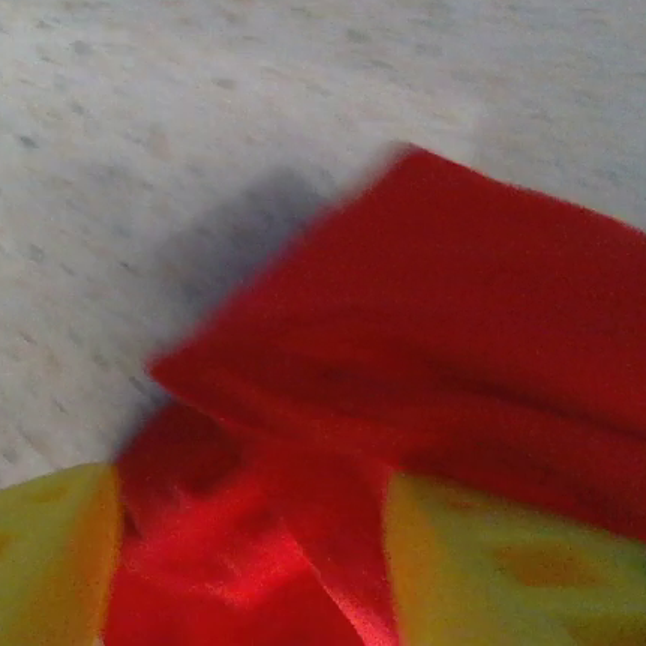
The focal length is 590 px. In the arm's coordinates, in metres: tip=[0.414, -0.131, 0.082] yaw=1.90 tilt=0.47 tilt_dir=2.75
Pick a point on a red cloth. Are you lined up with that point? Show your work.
Red cloth: pixel (474, 330)
Spot straight below the gripper: (175, 387)
Gap right in the picture ≈ 0.036 m
Gap up in the picture ≈ 0.026 m
Picture right, in the arm's axes = (cos(yaw), sin(yaw)) = (cos(1.90), sin(1.90)) = (-0.323, 0.946)
Picture up, in the arm's axes = (-sin(yaw), cos(yaw)) = (-0.946, -0.323)
Move = gap right × picture right + gap up × picture up = 0.036 × (-0.323, 0.946) + 0.026 × (-0.946, -0.323) = (-0.036, 0.026) m
Goal = tip + move = (0.414, -0.131) + (-0.036, 0.026) = (0.378, -0.105) m
Distance to move = √((-0.036)² + 0.026²) = 0.044 m
Lined up (within 0.02 m)? 0.044 ≥ 0.02, so no
